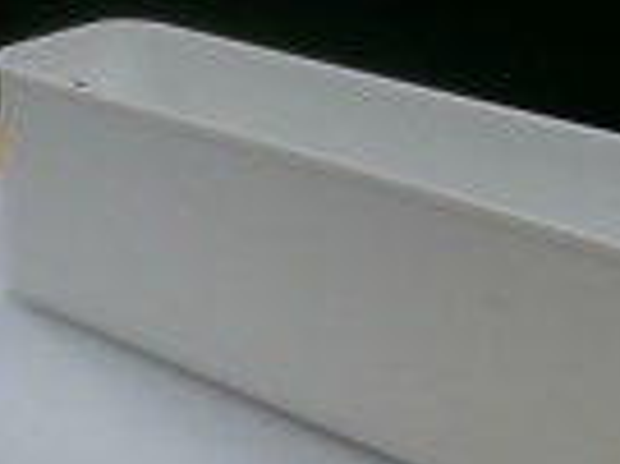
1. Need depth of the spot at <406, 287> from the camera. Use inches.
11.7
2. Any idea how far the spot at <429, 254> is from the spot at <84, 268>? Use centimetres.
12.4
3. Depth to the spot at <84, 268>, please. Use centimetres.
34.6
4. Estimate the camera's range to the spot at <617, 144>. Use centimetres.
35.5
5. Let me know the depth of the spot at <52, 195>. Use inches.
13.4
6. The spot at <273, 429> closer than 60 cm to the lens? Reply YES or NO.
YES
